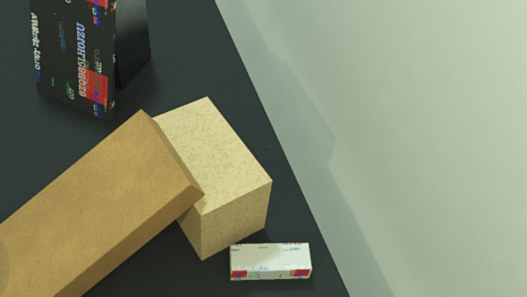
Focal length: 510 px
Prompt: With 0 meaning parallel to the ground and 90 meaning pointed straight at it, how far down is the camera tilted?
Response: 51 deg

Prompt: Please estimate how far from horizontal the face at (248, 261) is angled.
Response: 0 deg

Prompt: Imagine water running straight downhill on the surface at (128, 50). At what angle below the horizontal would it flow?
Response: 90 deg

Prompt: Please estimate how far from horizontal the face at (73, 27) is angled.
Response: 75 deg

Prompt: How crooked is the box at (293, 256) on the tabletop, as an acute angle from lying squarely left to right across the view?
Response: 4 deg

